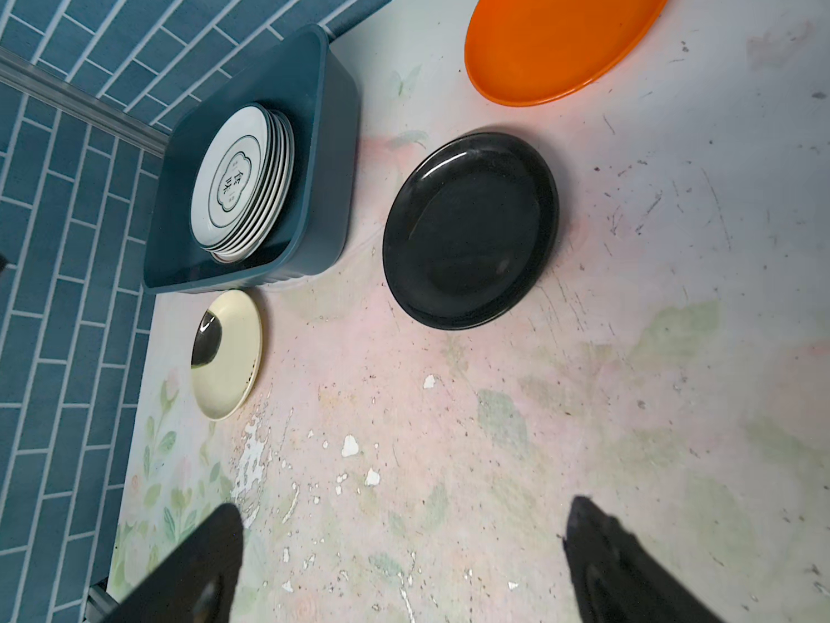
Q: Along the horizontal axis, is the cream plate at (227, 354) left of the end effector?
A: yes
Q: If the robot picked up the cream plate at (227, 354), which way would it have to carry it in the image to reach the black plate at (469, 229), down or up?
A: up
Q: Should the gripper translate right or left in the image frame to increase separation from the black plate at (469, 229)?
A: left
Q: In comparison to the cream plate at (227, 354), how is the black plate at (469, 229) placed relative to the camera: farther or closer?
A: closer
